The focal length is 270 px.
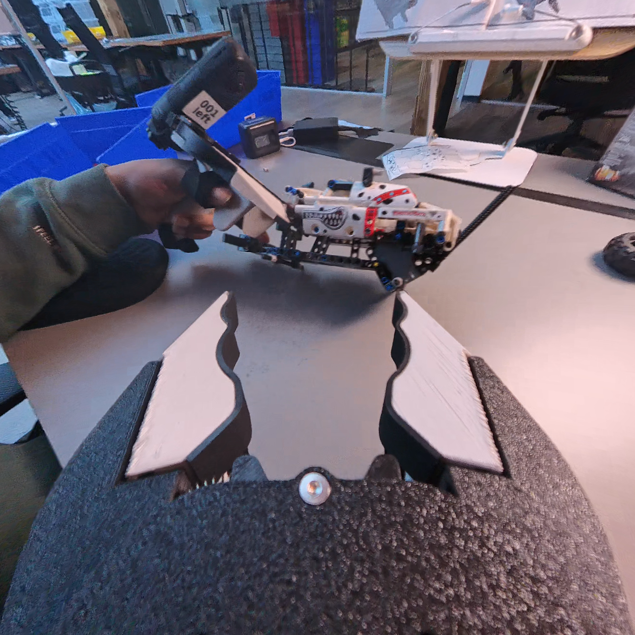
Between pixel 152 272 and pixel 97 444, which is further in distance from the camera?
pixel 152 272

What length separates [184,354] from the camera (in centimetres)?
9.0

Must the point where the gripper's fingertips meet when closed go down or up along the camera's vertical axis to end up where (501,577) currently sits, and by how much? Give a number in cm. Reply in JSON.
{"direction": "down", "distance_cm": 5.5}

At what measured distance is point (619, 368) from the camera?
21.4 centimetres

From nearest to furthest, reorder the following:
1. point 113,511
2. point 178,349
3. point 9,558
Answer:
point 113,511 → point 178,349 → point 9,558

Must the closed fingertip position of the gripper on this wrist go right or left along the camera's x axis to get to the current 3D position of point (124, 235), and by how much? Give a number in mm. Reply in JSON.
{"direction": "left", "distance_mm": 214}

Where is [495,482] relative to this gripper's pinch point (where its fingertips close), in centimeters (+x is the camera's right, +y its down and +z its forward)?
(3.8, 5.0, -9.6)

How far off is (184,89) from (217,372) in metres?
0.308

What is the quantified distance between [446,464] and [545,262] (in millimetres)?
342

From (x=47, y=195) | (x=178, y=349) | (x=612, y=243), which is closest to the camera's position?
(x=178, y=349)

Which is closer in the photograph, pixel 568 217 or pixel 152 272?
pixel 152 272

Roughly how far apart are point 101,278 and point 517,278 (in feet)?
1.545

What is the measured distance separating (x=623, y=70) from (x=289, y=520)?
2.537 meters

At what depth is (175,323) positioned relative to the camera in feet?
0.939

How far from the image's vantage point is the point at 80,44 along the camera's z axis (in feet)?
10.393

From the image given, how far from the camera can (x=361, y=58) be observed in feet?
13.113

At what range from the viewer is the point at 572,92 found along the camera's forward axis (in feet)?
5.082

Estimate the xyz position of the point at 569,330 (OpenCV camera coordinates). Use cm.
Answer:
(22.8, 1.2, 24.0)

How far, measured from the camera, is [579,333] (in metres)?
0.237

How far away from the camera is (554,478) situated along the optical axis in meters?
0.058

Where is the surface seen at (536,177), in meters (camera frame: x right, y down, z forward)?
(0.349, -0.223, 0.424)

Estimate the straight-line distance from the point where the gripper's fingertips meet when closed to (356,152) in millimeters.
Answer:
522

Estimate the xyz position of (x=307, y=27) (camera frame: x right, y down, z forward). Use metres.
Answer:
(-0.139, -4.122, 3.784)

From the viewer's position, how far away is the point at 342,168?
50.7 cm

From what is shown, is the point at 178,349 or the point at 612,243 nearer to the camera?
the point at 178,349

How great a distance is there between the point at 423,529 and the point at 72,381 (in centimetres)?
32.1

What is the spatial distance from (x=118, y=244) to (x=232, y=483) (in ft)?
1.126
